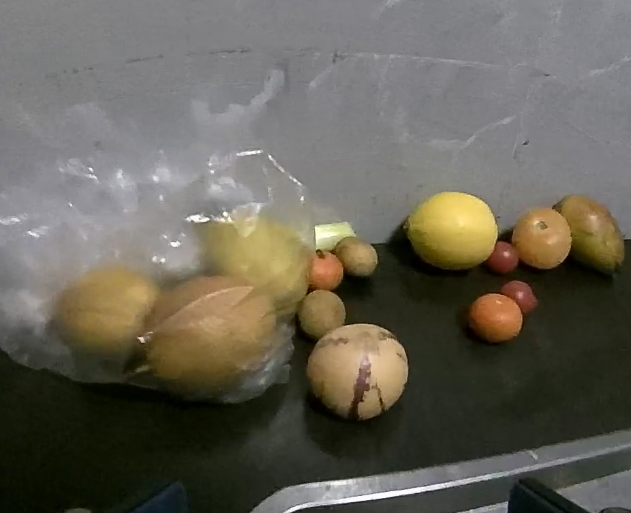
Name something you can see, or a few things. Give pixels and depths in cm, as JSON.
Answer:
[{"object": "mango", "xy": [593, 232], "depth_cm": 33.3}, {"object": "lemon", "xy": [451, 230], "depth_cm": 30.3}, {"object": "round striped melon", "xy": [358, 370], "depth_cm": 21.5}, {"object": "empty metal tray", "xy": [398, 509], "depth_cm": 17.9}]

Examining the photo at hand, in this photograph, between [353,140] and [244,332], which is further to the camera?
[353,140]

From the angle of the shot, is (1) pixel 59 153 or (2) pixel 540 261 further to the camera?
(2) pixel 540 261

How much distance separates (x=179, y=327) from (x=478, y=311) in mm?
168

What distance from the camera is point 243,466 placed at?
20.2 centimetres

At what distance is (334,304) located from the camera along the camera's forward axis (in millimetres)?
262

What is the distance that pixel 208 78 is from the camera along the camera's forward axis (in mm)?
260

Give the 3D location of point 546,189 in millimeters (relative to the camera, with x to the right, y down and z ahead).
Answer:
(176, -57, 356)

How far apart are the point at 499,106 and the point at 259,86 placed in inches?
6.16

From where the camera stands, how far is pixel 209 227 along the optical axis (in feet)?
0.768

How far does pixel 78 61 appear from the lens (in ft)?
0.767

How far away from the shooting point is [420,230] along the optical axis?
31.2 centimetres

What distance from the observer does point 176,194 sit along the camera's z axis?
0.254 meters

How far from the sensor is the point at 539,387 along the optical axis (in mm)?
249

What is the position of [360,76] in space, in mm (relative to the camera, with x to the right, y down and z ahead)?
(25, -107, 280)

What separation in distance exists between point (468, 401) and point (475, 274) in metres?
0.115

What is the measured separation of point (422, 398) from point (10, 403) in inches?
8.56
